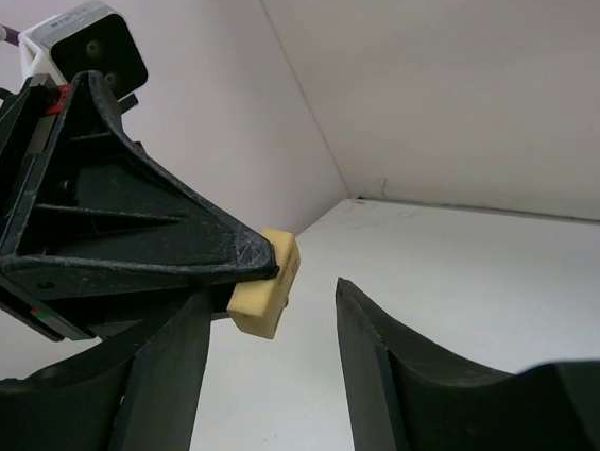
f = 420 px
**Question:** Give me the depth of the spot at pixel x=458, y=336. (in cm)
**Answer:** 45.8

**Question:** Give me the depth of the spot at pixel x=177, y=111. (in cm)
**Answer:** 71.7

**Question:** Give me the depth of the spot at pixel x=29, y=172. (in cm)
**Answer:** 14.2

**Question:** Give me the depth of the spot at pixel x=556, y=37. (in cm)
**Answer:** 46.8

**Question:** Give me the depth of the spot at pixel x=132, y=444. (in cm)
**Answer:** 7.1

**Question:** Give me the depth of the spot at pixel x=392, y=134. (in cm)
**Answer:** 73.8

